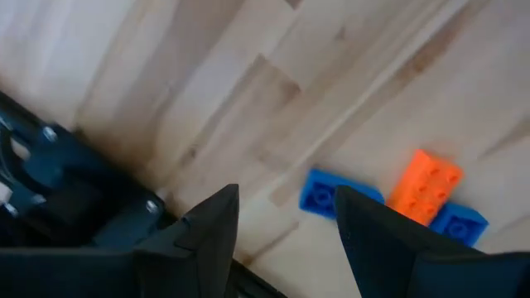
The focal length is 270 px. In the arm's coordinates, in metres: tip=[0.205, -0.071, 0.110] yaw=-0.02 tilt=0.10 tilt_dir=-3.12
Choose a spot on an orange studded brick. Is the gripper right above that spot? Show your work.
Orange studded brick: at (424, 186)
Spot straight below the gripper: (294, 121)
Offset right in the picture: about 0.104 m
Offset up in the picture: about -0.044 m
Picture right, in the arm's axes = (cos(yaw), sin(yaw)) = (cos(-0.02), sin(-0.02)) = (1.000, -0.020)
Picture up, in the arm's axes = (-sin(yaw), cos(yaw)) = (0.020, 1.000)
Move = offset right * picture right + offset up * picture up = 0.104 * (1.000, -0.020) + (-0.044) * (0.020, 1.000) = (0.103, -0.046) m
New position = tip + move = (0.205, -0.071) + (0.103, -0.046) = (0.308, -0.117) m
Distance to move = sqrt(0.103^2 + (-0.046)^2) = 0.113 m
Lined up (within 0.02 m)? 0.113 >= 0.02, so no
